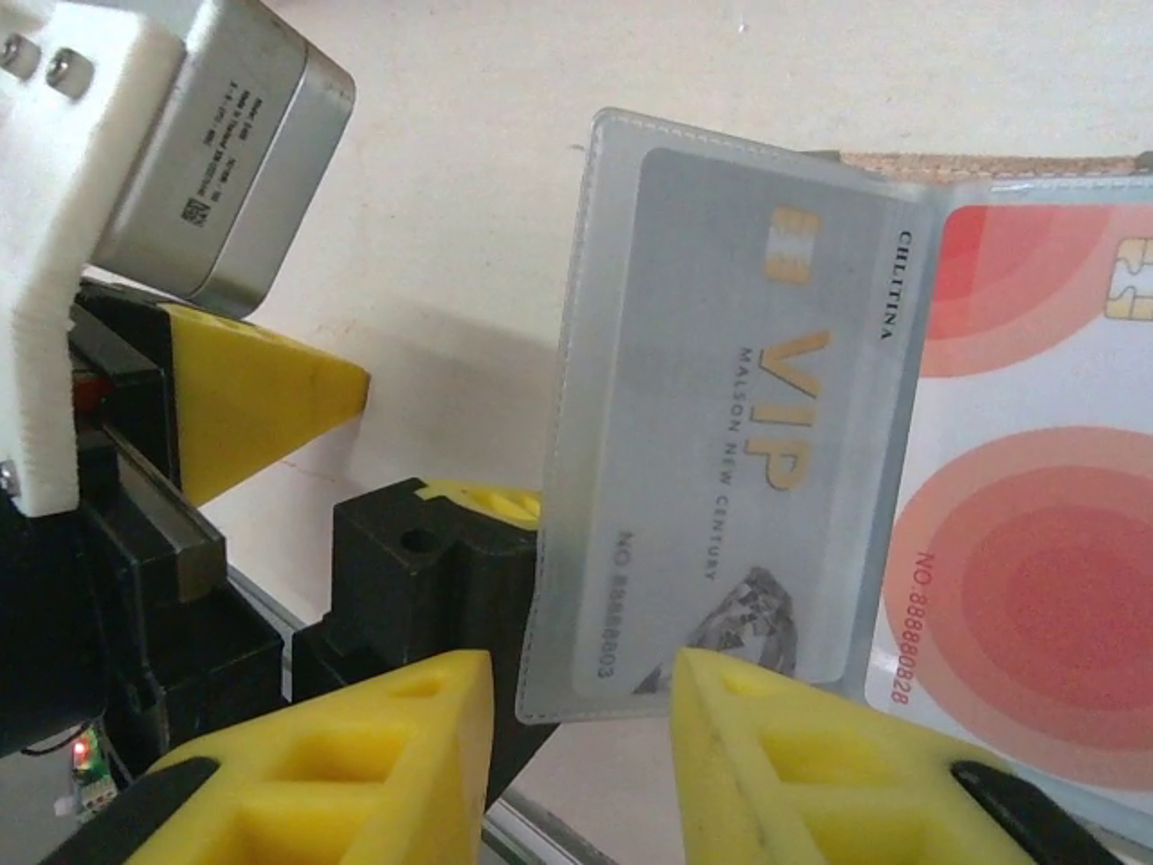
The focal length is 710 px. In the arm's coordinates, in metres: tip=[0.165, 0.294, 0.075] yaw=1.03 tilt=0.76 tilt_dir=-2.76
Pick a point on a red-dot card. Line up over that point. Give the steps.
Red-dot card: pixel (1015, 635)
Going straight down, the gripper lands at: (688, 631)
Offset right in the picture ≈ 0.043 m
Offset up in the picture ≈ 0.002 m
Picture right, in the arm's axes = (cos(yaw), sin(yaw)) = (cos(1.03), sin(1.03)) = (0.515, 0.857)
Picture up, in the arm's axes = (-sin(yaw), cos(yaw)) = (-0.857, 0.515)
Move = offset right · picture right + offset up · picture up = 0.043 · (0.515, 0.857) + 0.002 · (-0.857, 0.515) = (0.020, 0.038) m
New position = tip + move = (0.165, 0.294) + (0.020, 0.038) = (0.185, 0.332) m
Length of the move = √(0.020² + 0.038²) = 0.043 m
Lined up to begin with (within 0.02 m)? 0.043 ≥ 0.02, so no
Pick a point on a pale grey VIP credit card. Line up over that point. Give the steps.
Pale grey VIP credit card: pixel (743, 314)
Going straight down, the gripper lands at: (688, 631)
Offset right in the picture ≈ 0.010 m
Offset up in the picture ≈ 0.051 m
Picture right, in the arm's axes = (cos(yaw), sin(yaw)) = (cos(1.03), sin(1.03)) = (0.515, 0.857)
Picture up, in the arm's axes = (-sin(yaw), cos(yaw)) = (-0.857, 0.515)
Move = offset right · picture right + offset up · picture up = 0.010 · (0.515, 0.857) + 0.051 · (-0.857, 0.515) = (-0.039, 0.035) m
New position = tip + move = (0.165, 0.294) + (-0.039, 0.035) = (0.126, 0.329) m
Length of the move = √((-0.039)² + 0.035²) = 0.052 m
Lined up to begin with (within 0.02 m)? 0.052 ≥ 0.02, so no
